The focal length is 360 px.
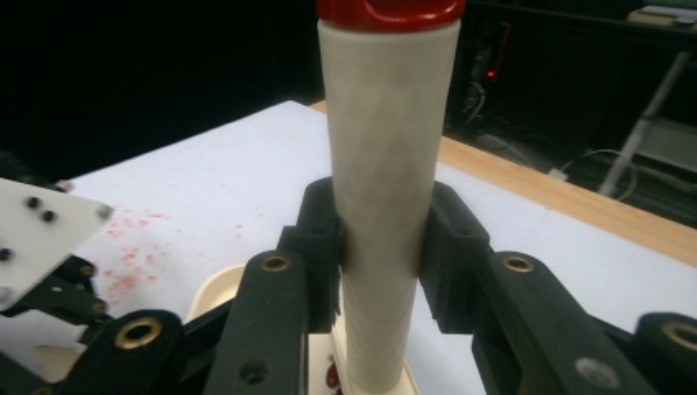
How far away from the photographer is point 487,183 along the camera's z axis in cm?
39.2

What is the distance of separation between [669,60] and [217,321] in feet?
5.319

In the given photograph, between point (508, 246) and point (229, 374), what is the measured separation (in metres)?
0.312

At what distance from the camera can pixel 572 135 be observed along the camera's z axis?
1.531m

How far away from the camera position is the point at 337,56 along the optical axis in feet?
0.205

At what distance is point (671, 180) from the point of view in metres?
1.582

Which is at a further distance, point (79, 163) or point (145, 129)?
point (145, 129)

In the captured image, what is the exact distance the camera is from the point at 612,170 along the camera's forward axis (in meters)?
1.363

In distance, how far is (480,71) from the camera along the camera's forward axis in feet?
5.753

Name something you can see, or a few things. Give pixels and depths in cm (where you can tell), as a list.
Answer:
- red cap (387,9)
- brush handle (382,165): 7.1 cm

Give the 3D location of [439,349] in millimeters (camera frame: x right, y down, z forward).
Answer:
(61, 101, 236)

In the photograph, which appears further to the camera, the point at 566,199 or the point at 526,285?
the point at 566,199

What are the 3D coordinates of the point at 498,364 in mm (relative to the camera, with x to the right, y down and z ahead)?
(29, 32, 68)

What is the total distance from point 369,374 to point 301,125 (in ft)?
1.336

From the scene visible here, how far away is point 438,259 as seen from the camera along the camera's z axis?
8.0 cm

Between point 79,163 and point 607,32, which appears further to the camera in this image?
point 79,163

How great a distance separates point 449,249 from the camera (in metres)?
0.075
